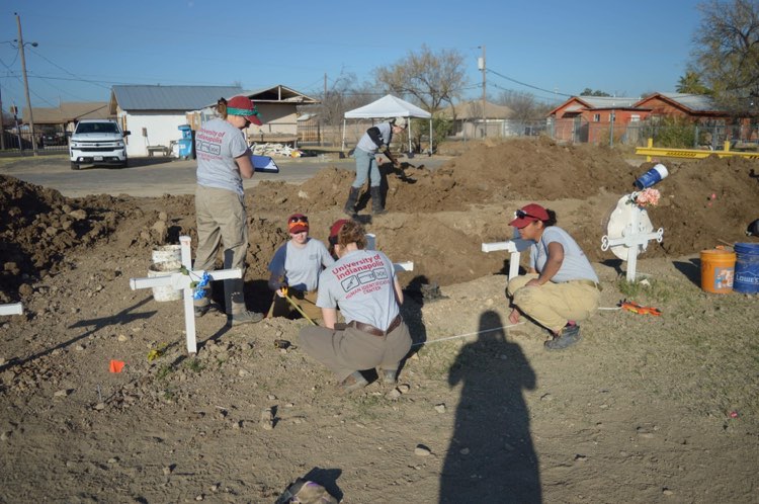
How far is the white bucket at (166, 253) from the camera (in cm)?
609.0
